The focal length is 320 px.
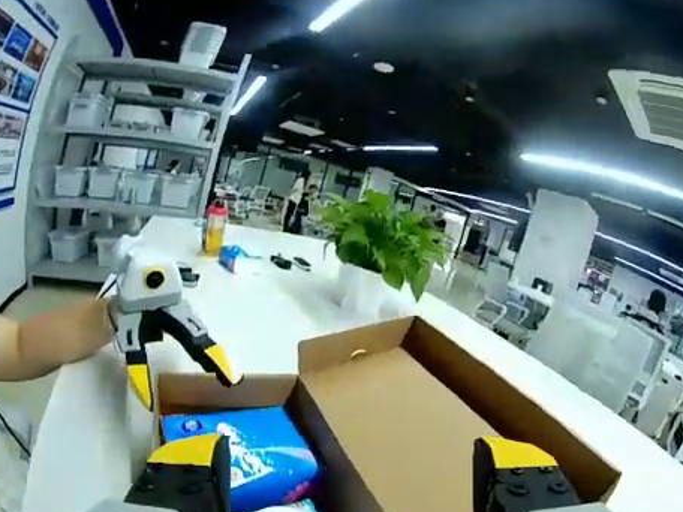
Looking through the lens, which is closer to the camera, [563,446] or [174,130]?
[563,446]

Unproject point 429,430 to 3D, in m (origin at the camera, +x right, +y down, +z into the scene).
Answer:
(0.081, 0.156, 0.247)

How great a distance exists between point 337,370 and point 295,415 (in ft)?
0.23

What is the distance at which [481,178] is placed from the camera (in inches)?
206.22

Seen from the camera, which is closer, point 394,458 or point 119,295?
point 394,458

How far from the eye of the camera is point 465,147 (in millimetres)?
4399

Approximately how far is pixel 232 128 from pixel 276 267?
17.173ft

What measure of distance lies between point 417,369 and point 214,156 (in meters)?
2.19

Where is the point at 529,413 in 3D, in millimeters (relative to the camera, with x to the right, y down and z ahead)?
(174, 138, 224)

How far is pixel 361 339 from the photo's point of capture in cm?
35.2

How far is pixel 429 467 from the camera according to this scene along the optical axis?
205 millimetres

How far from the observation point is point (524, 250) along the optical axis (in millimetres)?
4638

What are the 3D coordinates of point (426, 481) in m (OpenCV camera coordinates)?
(0.067, 0.172, 0.192)

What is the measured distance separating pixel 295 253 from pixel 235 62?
3.57m

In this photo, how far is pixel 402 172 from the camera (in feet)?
18.50

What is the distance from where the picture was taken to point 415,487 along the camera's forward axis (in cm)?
18.6

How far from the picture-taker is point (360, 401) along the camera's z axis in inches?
11.19

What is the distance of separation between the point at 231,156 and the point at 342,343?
19.407 ft

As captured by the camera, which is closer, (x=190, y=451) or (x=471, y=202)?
(x=190, y=451)

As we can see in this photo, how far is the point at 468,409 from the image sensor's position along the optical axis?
272mm

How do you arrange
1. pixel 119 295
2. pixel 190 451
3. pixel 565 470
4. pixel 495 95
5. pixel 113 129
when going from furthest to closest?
pixel 495 95, pixel 113 129, pixel 119 295, pixel 565 470, pixel 190 451

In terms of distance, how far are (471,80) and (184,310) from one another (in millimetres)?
3287

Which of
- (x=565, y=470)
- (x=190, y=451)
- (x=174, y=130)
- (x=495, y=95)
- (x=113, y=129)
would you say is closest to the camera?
(x=190, y=451)
